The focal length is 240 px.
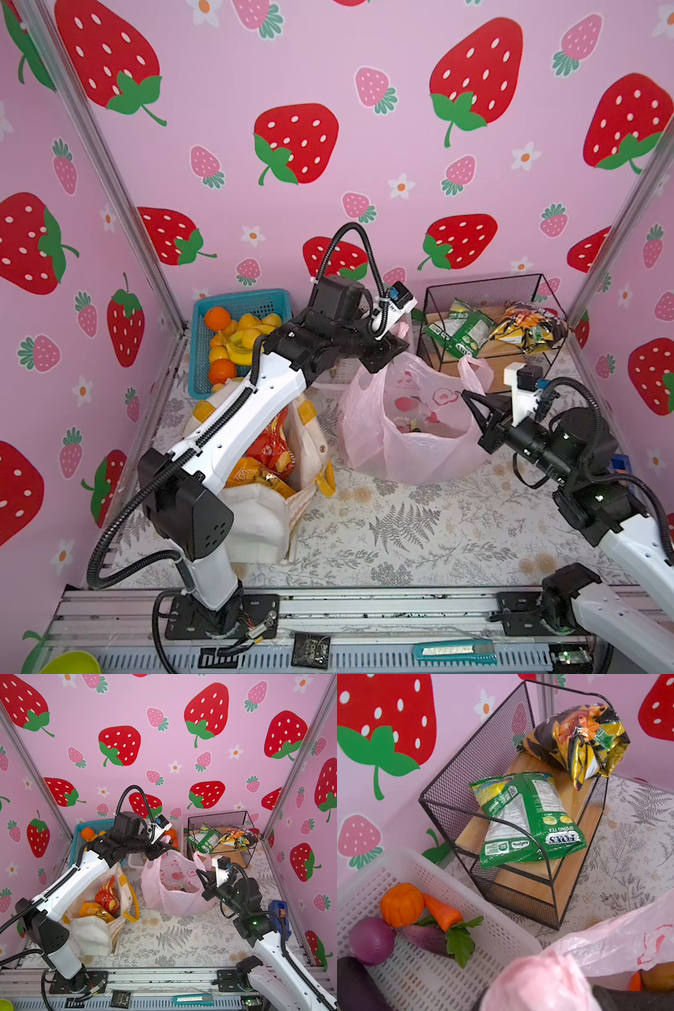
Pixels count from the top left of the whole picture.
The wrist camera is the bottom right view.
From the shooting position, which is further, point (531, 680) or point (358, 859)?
point (531, 680)

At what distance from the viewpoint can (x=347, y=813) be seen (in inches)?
16.61

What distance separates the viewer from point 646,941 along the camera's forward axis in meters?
0.181

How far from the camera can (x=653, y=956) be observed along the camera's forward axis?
7.42 inches

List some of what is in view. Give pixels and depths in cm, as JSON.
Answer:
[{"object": "long dark aubergine", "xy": [664, 1006], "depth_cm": 28.1}]

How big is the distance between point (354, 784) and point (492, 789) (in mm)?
225

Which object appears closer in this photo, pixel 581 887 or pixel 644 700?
pixel 581 887

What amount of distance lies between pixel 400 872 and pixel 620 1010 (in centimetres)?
43.3

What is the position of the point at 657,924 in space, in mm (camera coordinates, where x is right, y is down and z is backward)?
(125, 64, -175)

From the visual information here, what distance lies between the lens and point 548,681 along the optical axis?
62.4 centimetres

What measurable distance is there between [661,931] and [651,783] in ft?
1.866

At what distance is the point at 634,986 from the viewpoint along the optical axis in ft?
1.062

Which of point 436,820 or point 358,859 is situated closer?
point 436,820

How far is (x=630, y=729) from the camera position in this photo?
1.870 feet

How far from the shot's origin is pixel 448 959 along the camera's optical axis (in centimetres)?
42.3

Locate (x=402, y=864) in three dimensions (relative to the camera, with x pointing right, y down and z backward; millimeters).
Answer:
(-185, 41, -481)

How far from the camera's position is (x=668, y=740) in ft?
1.714

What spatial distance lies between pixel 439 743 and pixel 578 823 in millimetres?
311
